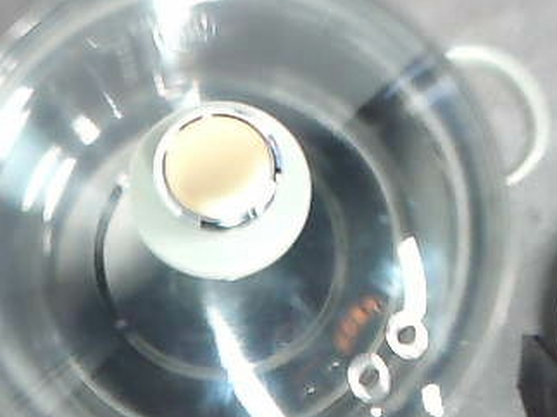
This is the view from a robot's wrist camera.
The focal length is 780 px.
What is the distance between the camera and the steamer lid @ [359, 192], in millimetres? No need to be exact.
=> 441 mm
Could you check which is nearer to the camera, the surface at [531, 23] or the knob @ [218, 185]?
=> The knob @ [218, 185]
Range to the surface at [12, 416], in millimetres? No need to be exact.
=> 304 mm
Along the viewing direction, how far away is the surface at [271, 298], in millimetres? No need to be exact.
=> 431 mm
